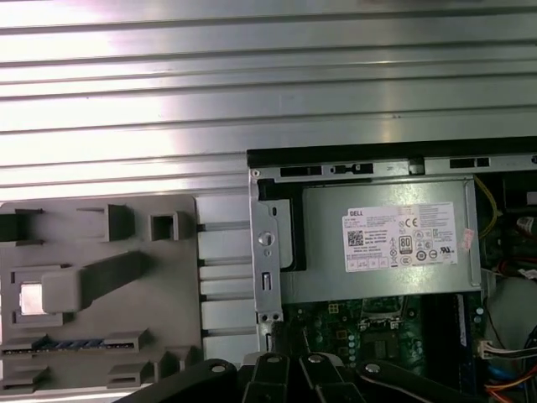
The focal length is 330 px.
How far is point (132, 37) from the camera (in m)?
0.384
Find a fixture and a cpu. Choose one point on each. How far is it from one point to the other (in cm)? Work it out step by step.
Fixture: at (127, 331), depth ≈ 36.8 cm
Cpu: at (33, 299), depth ≈ 35.2 cm
Gap across the image ≈ 10.3 cm
Depth gap = 36.8 − 35.2 = 1.6 cm
Straight-line distance = √(gap across the image² + depth gap²) = √(10.3² + 1.6²) = 10.4 cm
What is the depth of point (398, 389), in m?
0.091
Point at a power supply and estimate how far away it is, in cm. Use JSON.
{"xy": [383, 240], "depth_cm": 22.4}
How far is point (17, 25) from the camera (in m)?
0.383
